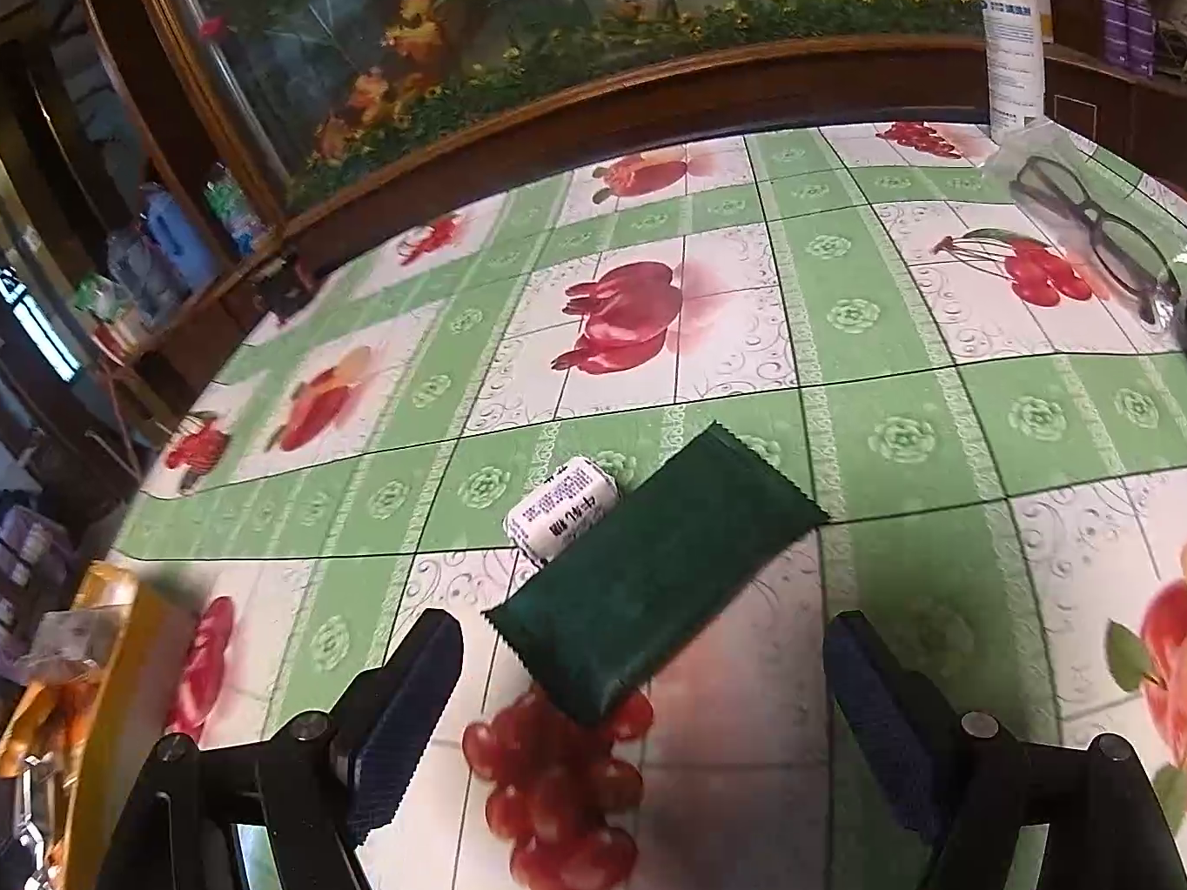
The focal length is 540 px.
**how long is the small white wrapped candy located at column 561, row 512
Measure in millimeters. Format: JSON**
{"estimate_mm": 34}

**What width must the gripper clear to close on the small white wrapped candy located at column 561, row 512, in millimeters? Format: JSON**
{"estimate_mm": 19}

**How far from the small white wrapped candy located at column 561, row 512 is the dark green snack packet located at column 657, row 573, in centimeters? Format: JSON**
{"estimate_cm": 3.3}

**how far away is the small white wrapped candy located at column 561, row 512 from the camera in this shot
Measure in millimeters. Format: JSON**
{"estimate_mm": 153}

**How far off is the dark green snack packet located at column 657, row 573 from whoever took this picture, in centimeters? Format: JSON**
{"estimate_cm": 14.4}

